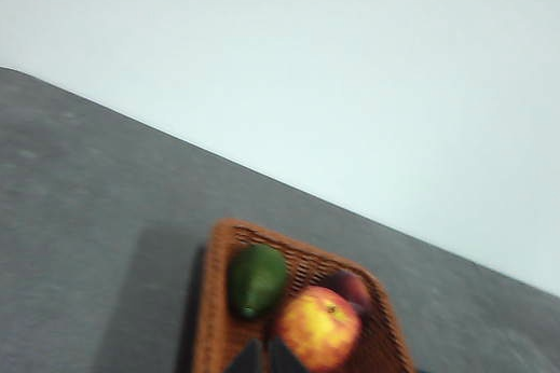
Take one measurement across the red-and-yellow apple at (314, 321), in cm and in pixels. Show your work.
Real size ≈ 6.4 cm
Opposite edges: (292, 299), (348, 355)
Apparent size = √((348 - 292)² + (355 - 299)²) = 79 px
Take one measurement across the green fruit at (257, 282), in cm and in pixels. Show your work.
Real size ≈ 6.8 cm
Opposite edges: (257, 245), (257, 316)
Apparent size = 316 - 245 = 71 px
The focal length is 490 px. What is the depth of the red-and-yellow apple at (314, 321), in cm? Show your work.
Depth = focal length × real size / apparent size = 490 × 6.4 / 79 = 39.7 cm
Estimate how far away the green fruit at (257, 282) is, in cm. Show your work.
Depth = focal length × real size / apparent size = 490 × 6.8 / 71 = 46.9 cm
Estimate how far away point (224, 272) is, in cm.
45.5
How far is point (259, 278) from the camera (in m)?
0.433
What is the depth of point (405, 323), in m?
0.609
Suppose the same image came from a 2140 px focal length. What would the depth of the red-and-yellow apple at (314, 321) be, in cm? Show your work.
Depth = focal length × real size / apparent size = 2140 × 6.4 / 79 = 173.4 cm
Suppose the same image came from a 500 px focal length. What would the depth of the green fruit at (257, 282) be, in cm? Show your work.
Depth = focal length × real size / apparent size = 500 × 6.8 / 71 = 47.9 cm
